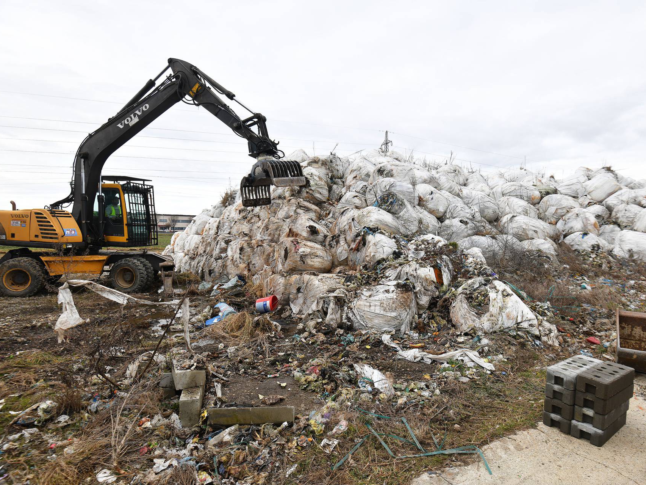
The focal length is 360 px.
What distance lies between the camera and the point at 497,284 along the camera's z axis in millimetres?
4758

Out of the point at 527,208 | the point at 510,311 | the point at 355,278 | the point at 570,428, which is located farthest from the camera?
the point at 527,208

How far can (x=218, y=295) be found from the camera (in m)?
6.82

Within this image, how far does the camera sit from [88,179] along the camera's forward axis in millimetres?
7378

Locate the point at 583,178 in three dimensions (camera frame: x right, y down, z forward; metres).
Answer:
(7.81, -1.91, 10.88)

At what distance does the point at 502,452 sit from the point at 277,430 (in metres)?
1.59

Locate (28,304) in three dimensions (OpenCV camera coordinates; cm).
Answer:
(-518, 110, 640)

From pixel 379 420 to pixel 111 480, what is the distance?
186 centimetres

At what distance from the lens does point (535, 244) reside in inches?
288

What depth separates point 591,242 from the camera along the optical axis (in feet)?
25.4

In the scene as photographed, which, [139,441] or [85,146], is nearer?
[139,441]

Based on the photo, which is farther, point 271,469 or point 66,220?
point 66,220

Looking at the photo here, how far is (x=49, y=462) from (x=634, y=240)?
392 inches

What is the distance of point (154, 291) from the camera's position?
7605mm

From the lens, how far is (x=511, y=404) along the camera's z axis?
312 centimetres

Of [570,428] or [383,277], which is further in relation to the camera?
[383,277]

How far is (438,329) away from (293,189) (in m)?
4.40

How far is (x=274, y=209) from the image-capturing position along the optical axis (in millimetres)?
7672

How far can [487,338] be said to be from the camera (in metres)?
4.24

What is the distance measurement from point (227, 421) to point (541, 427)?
2.40 m

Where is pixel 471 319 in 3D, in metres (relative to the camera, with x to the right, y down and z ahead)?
(1.85, 0.95, 4.51)

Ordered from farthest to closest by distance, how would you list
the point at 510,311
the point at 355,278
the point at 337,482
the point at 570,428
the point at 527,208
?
1. the point at 527,208
2. the point at 355,278
3. the point at 510,311
4. the point at 570,428
5. the point at 337,482

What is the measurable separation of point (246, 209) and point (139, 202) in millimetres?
2221
